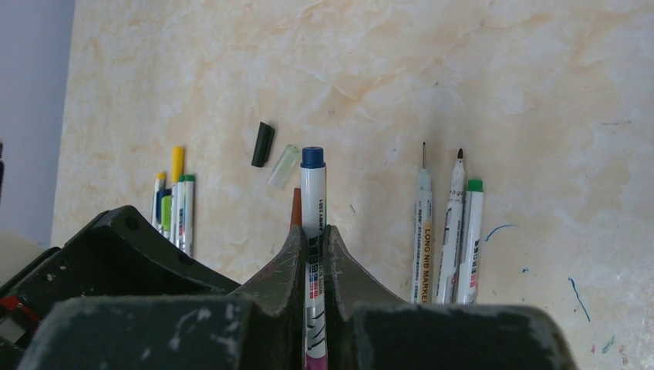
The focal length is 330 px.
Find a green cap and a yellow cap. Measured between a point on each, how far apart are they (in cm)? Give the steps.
Green cap: at (475, 184), depth ≈ 21.2 cm
Yellow cap: at (178, 150), depth ≈ 37.9 cm
Difference in the image plane ≈ 26.7 cm
Depth difference = 37.9 - 21.2 = 16.7 cm
Straight-line distance = sqrt(difference in the image plane^2 + depth difference^2) = sqrt(26.7^2 + 16.7^2) = 31.5 cm
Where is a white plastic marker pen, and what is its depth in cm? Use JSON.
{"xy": [469, 267], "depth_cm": 20.9}
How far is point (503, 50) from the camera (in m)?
0.213
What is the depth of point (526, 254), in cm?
20.1
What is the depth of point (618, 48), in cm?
18.3
